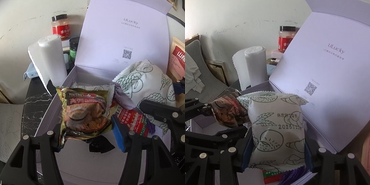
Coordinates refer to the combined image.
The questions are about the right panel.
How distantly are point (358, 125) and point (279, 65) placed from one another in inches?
8.01

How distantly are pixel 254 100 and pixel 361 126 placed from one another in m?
0.152

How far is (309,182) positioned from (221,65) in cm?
94.6

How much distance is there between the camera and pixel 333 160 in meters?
0.056

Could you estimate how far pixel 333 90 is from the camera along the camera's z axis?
0.148 metres

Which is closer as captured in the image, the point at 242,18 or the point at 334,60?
the point at 334,60

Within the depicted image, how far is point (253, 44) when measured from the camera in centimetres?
50.7

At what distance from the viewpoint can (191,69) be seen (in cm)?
59.8

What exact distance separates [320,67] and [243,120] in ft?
0.522

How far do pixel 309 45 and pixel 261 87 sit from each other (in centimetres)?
15.2

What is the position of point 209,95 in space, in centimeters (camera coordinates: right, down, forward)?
(-55.7, 0.7, 71.1)

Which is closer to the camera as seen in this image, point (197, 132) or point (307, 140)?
point (307, 140)

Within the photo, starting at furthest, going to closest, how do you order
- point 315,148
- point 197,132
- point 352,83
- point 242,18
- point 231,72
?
point 231,72 > point 242,18 > point 197,132 > point 352,83 > point 315,148

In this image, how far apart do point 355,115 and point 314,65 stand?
0.113 m

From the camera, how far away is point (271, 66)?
14.76 inches

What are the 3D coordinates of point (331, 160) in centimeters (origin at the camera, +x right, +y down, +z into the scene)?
(4.1, 4.9, 5.6)

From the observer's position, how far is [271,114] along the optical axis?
0.299 ft

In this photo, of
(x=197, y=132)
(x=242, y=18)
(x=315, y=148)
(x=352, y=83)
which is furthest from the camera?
(x=242, y=18)

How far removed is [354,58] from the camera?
127 mm

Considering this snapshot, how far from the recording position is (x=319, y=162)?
0.196 feet

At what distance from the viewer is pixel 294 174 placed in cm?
13.3

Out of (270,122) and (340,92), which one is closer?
(270,122)

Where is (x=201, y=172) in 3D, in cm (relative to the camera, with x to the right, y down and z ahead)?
(-5.1, 5.2, 3.8)
